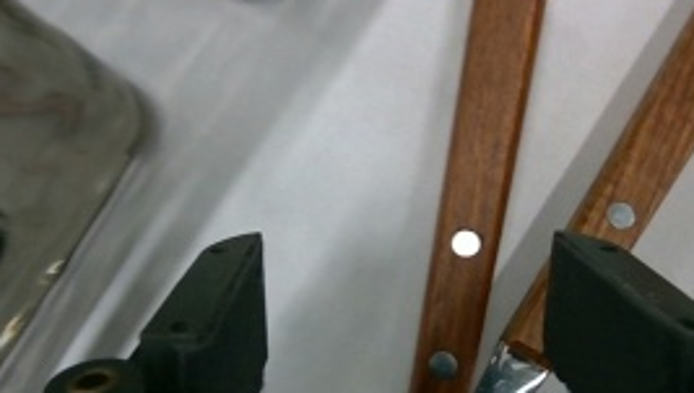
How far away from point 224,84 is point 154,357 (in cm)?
9.0

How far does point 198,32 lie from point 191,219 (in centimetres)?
4.7

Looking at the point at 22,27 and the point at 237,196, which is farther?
the point at 237,196

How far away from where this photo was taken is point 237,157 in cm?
14.1

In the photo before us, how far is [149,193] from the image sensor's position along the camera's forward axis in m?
0.14

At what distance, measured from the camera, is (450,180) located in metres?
0.13

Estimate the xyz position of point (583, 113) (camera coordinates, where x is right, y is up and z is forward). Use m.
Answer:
(0.058, 0.020, 0.137)

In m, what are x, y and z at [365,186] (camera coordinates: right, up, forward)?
(0.005, 0.002, 0.138)

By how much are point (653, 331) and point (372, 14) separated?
10.1 centimetres

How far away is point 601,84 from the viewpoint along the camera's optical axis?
137 mm

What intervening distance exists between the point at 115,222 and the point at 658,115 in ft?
0.43

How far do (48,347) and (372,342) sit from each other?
0.08 m

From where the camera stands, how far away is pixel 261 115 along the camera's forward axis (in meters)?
0.14

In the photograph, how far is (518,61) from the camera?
5.07 inches

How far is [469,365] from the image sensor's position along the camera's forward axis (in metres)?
0.12

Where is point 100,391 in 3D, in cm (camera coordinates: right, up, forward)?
(-2.8, -2.2, 6.3)

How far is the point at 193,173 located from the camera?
141mm

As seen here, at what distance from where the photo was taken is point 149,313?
0.454 ft

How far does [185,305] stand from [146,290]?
0.228ft

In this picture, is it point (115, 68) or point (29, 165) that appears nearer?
point (29, 165)

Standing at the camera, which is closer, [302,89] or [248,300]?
[248,300]

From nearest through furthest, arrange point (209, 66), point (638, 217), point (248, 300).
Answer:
point (248, 300), point (638, 217), point (209, 66)

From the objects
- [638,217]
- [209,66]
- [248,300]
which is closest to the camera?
[248,300]
